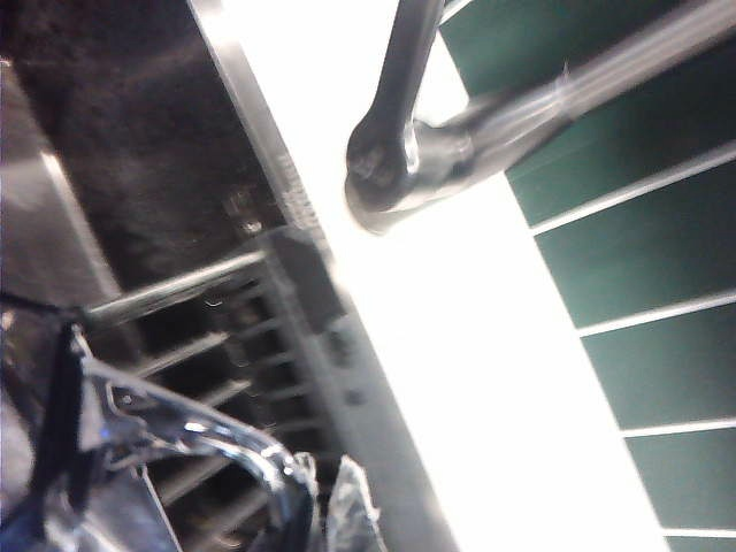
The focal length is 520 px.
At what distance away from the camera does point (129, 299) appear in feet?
0.729

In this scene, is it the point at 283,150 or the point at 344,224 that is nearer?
the point at 283,150

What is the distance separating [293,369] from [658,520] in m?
0.283

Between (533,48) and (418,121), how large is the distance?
5.40 inches

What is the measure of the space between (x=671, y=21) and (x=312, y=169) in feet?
0.630

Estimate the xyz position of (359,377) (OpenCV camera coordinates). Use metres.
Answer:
(-0.008, 0.056, 0.283)

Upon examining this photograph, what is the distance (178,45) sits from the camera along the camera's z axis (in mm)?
292

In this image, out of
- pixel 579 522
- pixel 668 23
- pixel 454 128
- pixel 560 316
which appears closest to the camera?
pixel 668 23

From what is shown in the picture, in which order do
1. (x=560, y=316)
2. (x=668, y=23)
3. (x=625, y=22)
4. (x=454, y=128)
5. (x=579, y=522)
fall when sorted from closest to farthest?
(x=668, y=23) → (x=454, y=128) → (x=625, y=22) → (x=560, y=316) → (x=579, y=522)

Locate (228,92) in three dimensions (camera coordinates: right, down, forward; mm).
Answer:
(-79, -98, 283)

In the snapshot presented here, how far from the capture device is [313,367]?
268 millimetres

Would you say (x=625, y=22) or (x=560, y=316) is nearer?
(x=625, y=22)

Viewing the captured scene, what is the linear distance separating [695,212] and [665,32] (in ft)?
0.416

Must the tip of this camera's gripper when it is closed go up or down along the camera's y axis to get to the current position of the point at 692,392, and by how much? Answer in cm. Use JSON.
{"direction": "down", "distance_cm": 3.6}

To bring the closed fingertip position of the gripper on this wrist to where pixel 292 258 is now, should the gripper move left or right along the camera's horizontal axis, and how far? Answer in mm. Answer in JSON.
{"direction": "left", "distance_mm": 34}

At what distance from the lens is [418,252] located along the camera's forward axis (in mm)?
362

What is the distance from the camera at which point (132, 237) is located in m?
0.377

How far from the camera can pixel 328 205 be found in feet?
1.034

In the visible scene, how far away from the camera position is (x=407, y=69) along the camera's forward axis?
21.4cm

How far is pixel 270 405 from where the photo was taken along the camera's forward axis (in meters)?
0.303

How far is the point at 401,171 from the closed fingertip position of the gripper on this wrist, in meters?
0.157

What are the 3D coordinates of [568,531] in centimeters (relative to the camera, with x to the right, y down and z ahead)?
(14.5, 19.2, 39.3)

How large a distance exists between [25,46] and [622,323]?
1.508 ft

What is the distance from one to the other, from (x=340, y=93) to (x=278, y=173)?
95mm

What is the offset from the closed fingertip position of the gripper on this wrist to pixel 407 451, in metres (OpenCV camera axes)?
(0.027, 0.062, 0.196)

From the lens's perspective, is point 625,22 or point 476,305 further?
point 476,305

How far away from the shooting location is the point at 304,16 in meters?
0.348
